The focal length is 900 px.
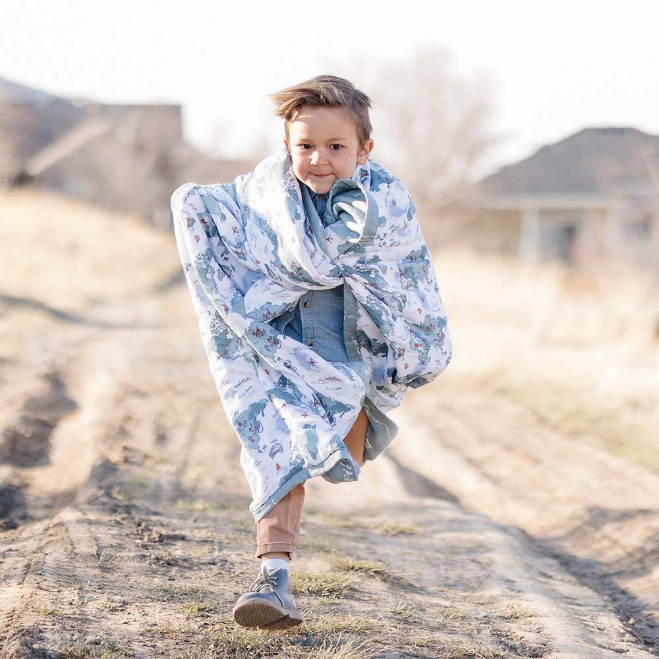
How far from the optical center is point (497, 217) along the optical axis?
2806 cm

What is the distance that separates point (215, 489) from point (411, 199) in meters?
3.03

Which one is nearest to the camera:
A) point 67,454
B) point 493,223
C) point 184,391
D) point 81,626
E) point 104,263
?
point 81,626

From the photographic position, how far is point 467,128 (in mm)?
33594

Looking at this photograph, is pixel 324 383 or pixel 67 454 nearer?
pixel 324 383

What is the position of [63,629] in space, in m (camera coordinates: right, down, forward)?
(-0.86, 0.96, 2.88)

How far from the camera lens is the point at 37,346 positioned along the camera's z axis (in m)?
11.3

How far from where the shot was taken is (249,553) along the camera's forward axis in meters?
4.19

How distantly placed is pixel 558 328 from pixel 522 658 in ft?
34.5

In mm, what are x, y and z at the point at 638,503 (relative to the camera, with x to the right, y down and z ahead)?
(2045, 1152, 5918)

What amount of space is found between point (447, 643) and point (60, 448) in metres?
4.19

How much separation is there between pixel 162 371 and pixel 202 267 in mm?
7121

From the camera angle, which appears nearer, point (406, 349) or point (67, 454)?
point (406, 349)

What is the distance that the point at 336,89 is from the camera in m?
3.14

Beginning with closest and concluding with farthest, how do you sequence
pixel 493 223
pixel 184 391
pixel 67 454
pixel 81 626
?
pixel 81 626
pixel 67 454
pixel 184 391
pixel 493 223

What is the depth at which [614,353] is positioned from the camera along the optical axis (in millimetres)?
11273

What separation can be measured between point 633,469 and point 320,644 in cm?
438

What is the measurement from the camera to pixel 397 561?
14.4 ft

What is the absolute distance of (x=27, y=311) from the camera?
569 inches

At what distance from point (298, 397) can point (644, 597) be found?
7.74 ft

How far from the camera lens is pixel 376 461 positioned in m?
7.34

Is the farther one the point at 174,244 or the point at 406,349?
the point at 174,244

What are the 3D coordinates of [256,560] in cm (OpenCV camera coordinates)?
(-33, 106, 410)
